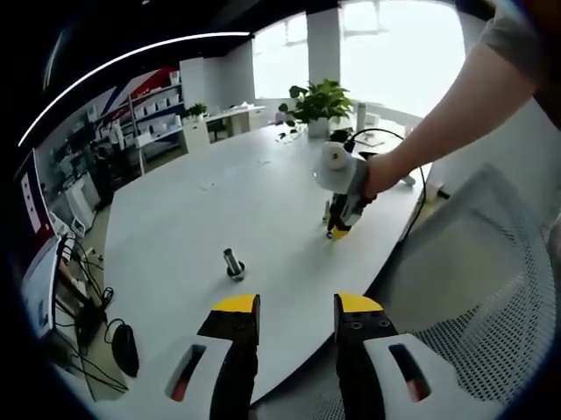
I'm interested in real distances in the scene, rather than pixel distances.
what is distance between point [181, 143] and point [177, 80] Roughly 2.56m
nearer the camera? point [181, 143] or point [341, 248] Point [341, 248]
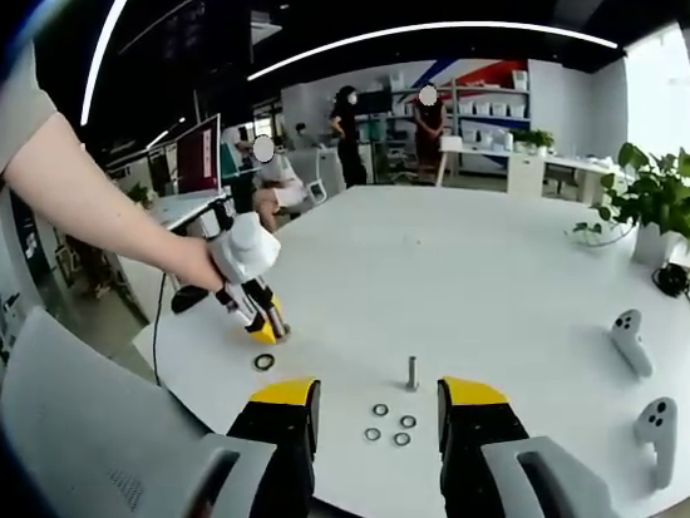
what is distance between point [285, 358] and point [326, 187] Roughly 3.62m
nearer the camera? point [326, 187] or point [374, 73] Point [326, 187]
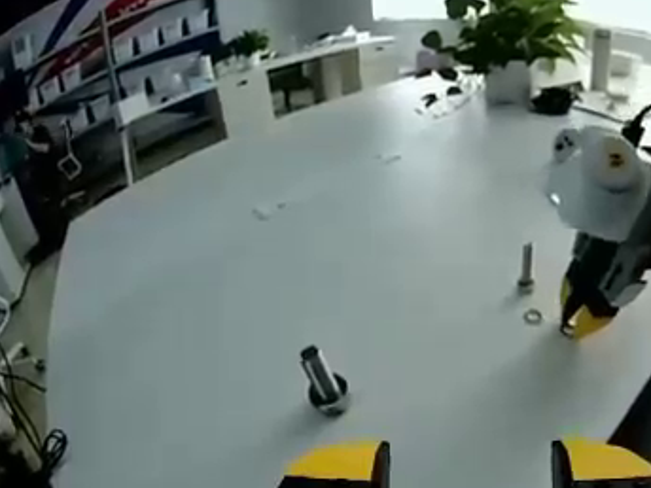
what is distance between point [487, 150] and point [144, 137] Roughly 5.17m
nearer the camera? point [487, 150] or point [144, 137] Point [487, 150]
